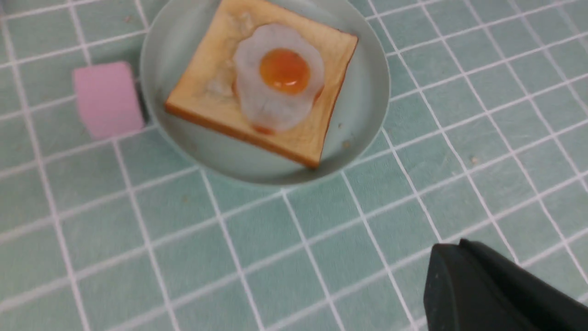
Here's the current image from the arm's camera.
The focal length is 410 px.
> please estimate depth for the surface at 119,52
About 12.7 inches
> Is distance camera to the surface at 55,35 smaller than 7 inches?
No
> Please report how much more distance separates the camera from the surface at 452,123 than from the surface at 229,227.
About 2.4 inches
> Say how far the surface at 376,90 is from the surface at 217,45.
About 5.1 inches
> Determine the distance from the surface at 452,123 to the surface at 229,227.
About 8.0 inches
> Please give distance of the surface at 119,52 from the surface at 55,35.
About 1.9 inches
